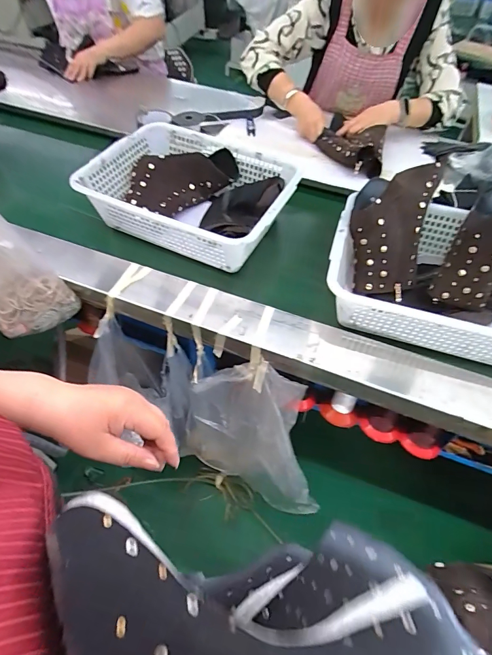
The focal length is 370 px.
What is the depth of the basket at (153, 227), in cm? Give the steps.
Endpoints: (84, 164), (268, 231)
Physical size ≈ 40.3 cm
Size in the image = √((268 - 84)² + (231 - 164)²) = 196 px
Depth = focal length × physical size / size in the image = 370 × 40.3 / 196 = 76.1 cm
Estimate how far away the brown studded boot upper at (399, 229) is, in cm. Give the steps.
Endpoints: (432, 162), (397, 301)
Physical size ≈ 26.9 cm
Size in the image = √((432 - 397)² + (301 - 162)²) = 143 px
Depth = focal length × physical size / size in the image = 370 × 26.9 / 143 = 69.6 cm
